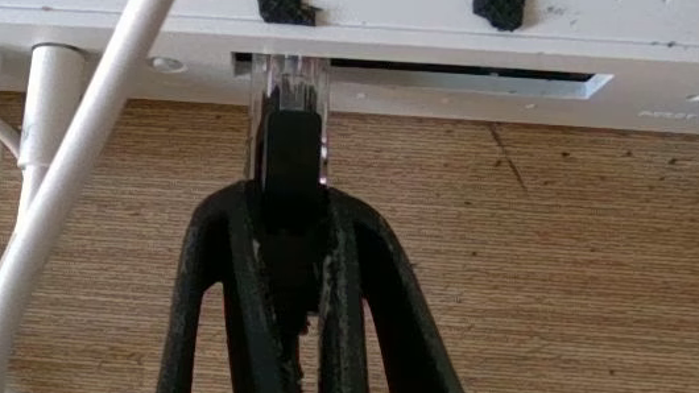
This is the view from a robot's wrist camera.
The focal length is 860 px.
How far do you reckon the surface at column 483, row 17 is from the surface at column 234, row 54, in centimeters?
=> 4.1 centimeters.
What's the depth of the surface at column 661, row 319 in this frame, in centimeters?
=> 16.0 centimeters.
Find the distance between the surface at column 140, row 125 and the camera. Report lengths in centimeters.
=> 17.2 centimeters.
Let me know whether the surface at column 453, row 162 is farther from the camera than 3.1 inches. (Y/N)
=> Y.
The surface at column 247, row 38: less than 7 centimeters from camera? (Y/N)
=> N.
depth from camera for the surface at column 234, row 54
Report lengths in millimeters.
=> 146 millimeters.
